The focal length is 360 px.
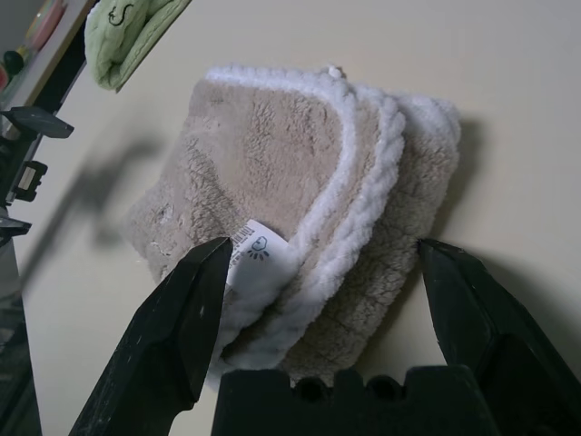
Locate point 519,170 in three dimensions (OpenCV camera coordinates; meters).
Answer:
(0.080, -0.016, 0.122)

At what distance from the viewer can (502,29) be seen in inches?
5.90

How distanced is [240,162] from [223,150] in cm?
1.6

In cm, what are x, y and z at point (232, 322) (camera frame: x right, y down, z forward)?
(-1.7, 3.4, 11.8)

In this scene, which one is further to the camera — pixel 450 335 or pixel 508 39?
pixel 508 39

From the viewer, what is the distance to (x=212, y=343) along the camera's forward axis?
0.10m

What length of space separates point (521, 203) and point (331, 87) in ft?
0.25

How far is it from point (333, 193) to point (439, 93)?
0.08 metres

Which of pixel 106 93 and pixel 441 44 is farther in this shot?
pixel 106 93

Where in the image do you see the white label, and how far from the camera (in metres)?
(257, 251), 0.132 metres

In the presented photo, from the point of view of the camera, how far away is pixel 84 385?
236mm

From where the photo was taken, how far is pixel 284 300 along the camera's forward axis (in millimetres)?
119

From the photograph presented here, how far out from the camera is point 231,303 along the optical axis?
0.12m

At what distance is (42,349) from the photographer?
29.7 centimetres

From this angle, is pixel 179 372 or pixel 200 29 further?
pixel 200 29

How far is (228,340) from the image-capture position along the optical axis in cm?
11.7

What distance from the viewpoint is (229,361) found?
11.8cm

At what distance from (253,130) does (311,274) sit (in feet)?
0.26
